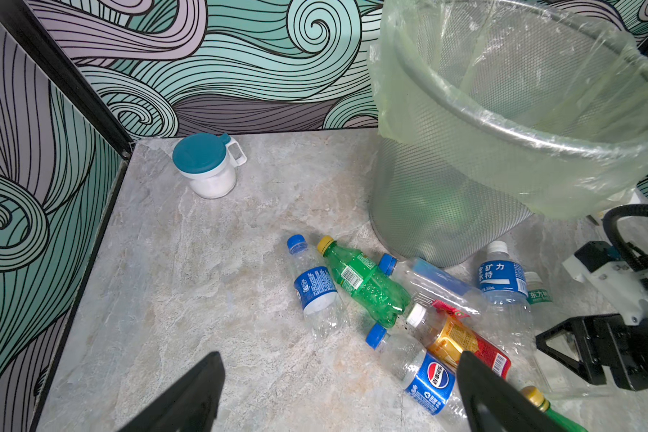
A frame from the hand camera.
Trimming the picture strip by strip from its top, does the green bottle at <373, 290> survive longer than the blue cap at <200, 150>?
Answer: yes
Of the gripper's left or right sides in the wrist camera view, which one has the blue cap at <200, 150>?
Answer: left
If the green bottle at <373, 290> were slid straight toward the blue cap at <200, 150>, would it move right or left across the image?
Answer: left
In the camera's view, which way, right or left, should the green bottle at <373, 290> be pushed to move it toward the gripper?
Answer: left
